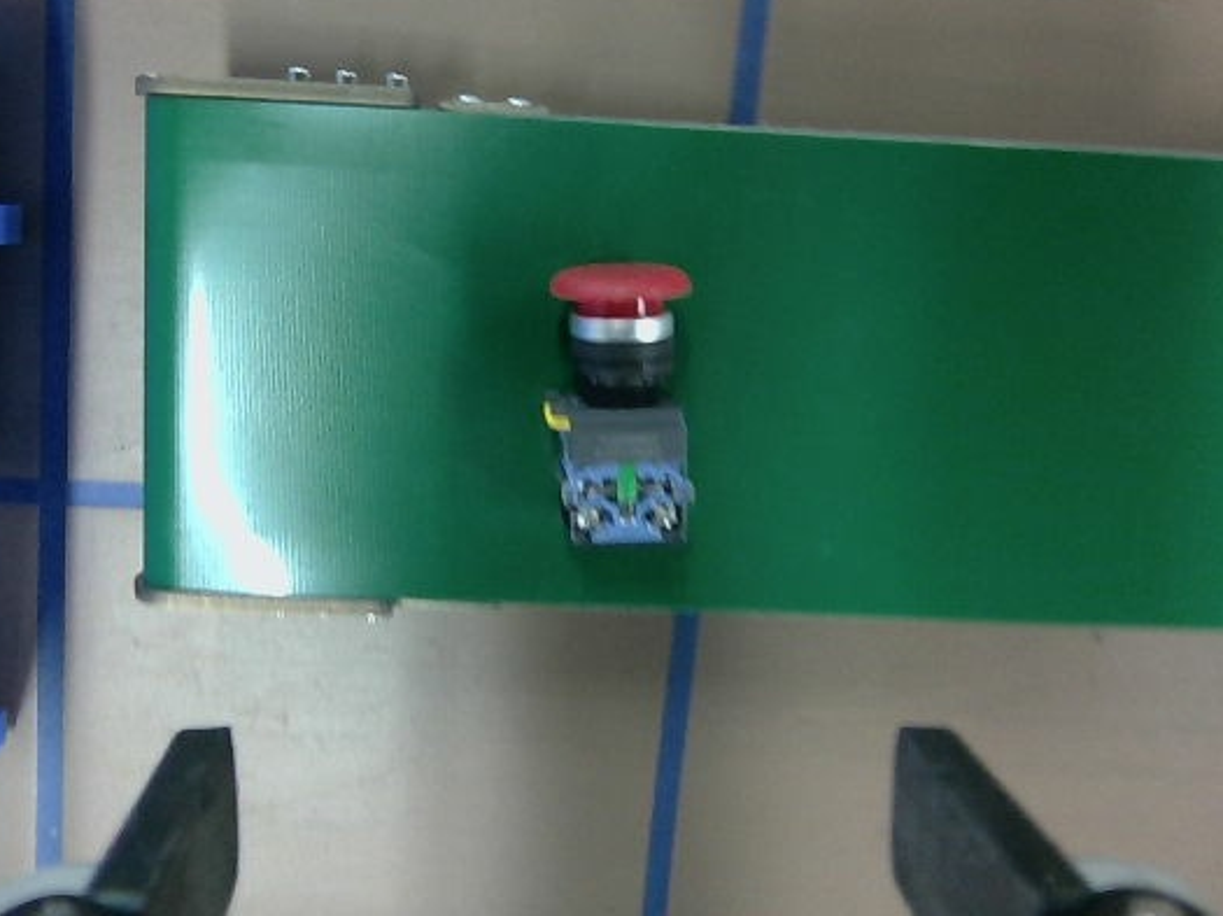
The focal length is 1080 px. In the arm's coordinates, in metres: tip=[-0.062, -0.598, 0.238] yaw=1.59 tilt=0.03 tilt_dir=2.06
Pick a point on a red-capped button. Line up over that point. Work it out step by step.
Red-capped button: pixel (623, 409)
Where the gripper would land: (518, 493)
Offset right in the image ~ 0.031 m
Offset up in the image ~ 0.027 m
Image right, in the arm's axes = (cos(yaw), sin(yaw)) = (cos(1.59), sin(1.59)) = (-0.019, 1.000)
Image up, in the arm's axes = (-sin(yaw), cos(yaw)) = (-1.000, -0.019)
Move = offset right * image right + offset up * image up = 0.031 * (-0.019, 1.000) + 0.027 * (-1.000, -0.019) = (-0.028, 0.030) m
New position = tip + move = (-0.062, -0.598) + (-0.028, 0.030) = (-0.090, -0.568) m
Length of the move = sqrt((-0.028)**2 + 0.030**2) = 0.041 m
Lined up already (within 0.02 m)? 0.041 >= 0.02, so no
